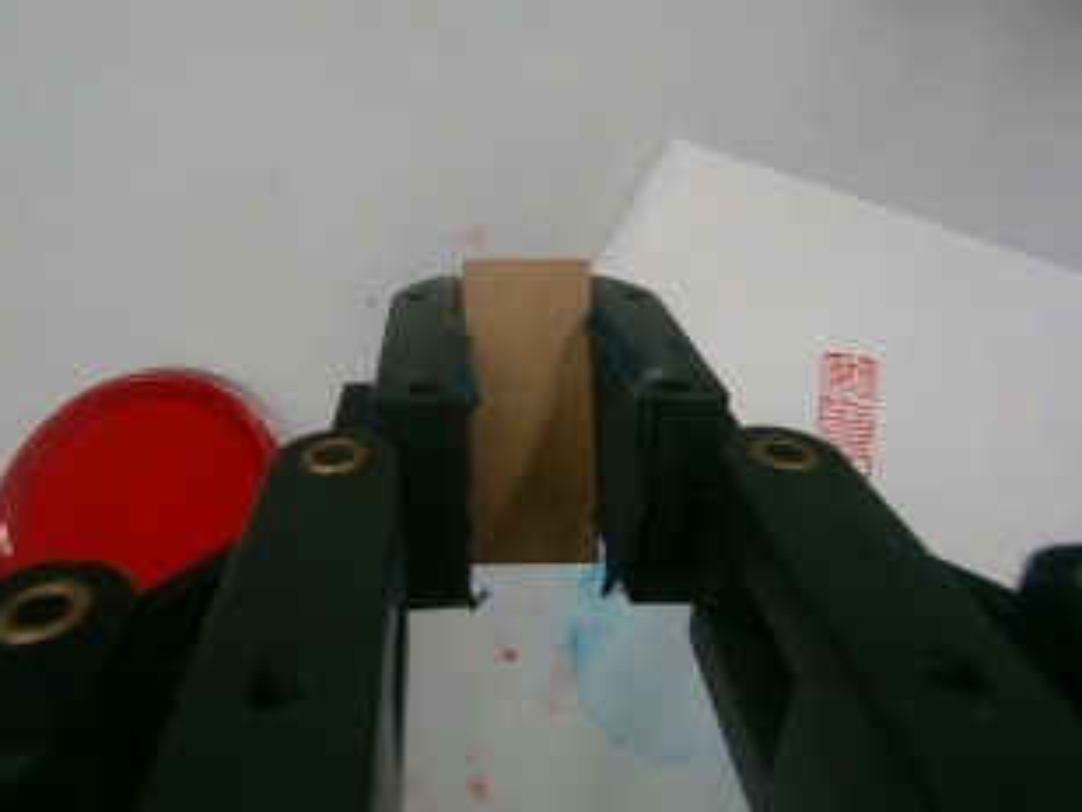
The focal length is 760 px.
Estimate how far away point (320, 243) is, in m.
0.222
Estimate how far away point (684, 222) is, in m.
0.213
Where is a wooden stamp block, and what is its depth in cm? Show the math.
Location: (530, 407)
Opposite edges: (526, 259), (534, 560)
Span in pixels = sqrt((534 - 526)**2 + (560 - 259)**2) = 301 px
Physical span ~ 4.0 cm
Depth = focal length * physical span / span in pixels = 760 * 4.0 / 301 = 10.1 cm
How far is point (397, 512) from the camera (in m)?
0.070
